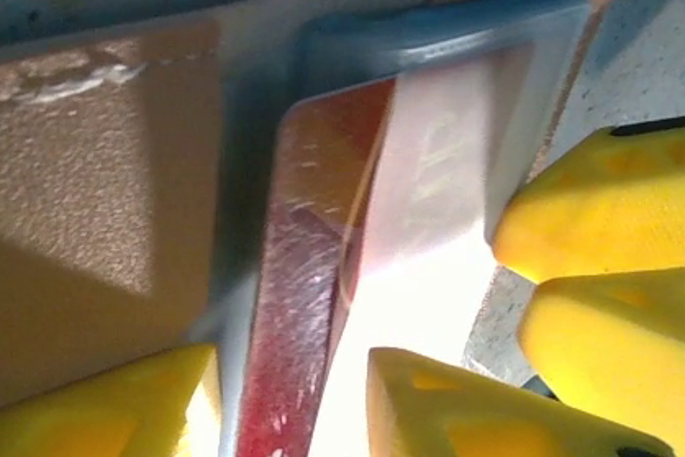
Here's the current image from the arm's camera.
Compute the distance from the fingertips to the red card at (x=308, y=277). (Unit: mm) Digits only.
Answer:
15
